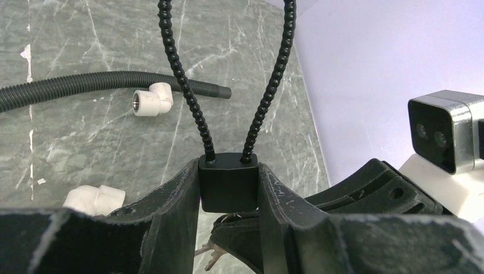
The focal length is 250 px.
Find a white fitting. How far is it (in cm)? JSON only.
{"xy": [152, 101], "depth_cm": 35.8}
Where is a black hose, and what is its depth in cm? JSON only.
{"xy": [29, 93], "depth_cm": 28.4}
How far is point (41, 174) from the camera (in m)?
0.28
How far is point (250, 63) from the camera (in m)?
0.58
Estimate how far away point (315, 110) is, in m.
0.74
